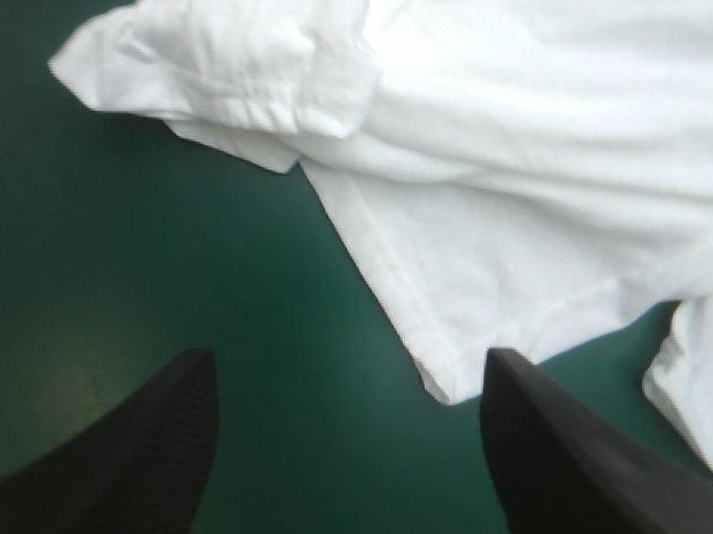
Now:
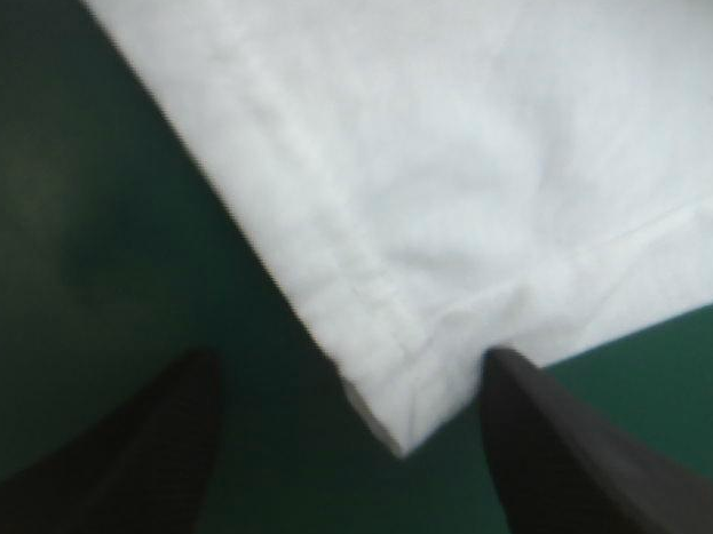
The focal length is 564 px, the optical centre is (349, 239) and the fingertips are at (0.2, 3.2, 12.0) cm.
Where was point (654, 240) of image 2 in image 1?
[551, 313]
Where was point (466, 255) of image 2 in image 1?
[473, 320]
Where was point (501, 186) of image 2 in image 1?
[484, 293]
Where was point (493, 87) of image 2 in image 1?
[476, 256]
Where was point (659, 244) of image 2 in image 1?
[553, 315]
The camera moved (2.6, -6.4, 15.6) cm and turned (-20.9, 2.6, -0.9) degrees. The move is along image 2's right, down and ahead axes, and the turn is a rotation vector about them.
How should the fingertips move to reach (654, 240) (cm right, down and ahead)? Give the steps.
In image 1: (551, 313)
Lens distortion: small
With the camera's turn undone = (551, 313) rotated by (20.9, -2.6, 0.9) degrees = (526, 108)
Disparity in y = 108 - 240 = -132 px
Pixels from centre = 108 - 239 = -131 px
Depth = (focal length * move down - pixels from centre * move ahead) / disparity = (564 * (-6.4) - (-131) * 15.6) / (-132) = (-3609.6 - (-2043.6)) / (-132) = -1566 / (-132) = 11.9 cm
Right of the camera = (x - centre x) * depth / focal length = (654 - 349) * 11.9 / 564 = 6.4 cm
Down from the camera = (y - centre y) * depth / focal length = (240 - 239) * 11.9 / 564 = 0.0 cm
From the fingertips = (right, down, depth) - fingertips = (6.4, 0.0, 11.9) - (0.2, 3.2, 12.0) = (6.2, -3.2, -0.1) cm
Would closing now pinch that exact spot? no
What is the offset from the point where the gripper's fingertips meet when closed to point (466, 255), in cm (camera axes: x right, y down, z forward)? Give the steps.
In image 1: (473, 320)
Lens distortion: small
With the camera's turn undone = (473, 320) rotated by (20.9, -2.6, 0.9) degrees = (448, 114)
Disparity in y = 114 - 255 = -141 px
Pixels from centre = 114 - 239 = -125 px
Depth = (focal length * move down - pixels from centre * move ahead) / disparity = (564 * (-6.4) - (-125) * 15.6) / (-141) = (-3609.6 - (-1950)) / (-141) = -1659.6 / (-141) = 11.8 cm
Right of the camera = (x - centre x) * depth / focal length = (466 - 349) * 11.8 / 564 = 2.4 cm
Down from the camera = (y - centre y) * depth / focal length = (255 - 239) * 11.8 / 564 = 0.3 cm
From the fingertips = (right, down, depth) - fingertips = (2.4, 0.3, 11.8) - (0.2, 3.2, 12.0) = (2.2, -2.9, -0.2) cm
Would closing now pinch that exact spot? no
